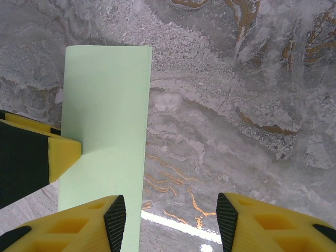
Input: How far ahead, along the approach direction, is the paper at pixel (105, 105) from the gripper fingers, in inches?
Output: Around 4.6 in
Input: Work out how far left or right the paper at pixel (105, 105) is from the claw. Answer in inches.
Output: 2.4 in left
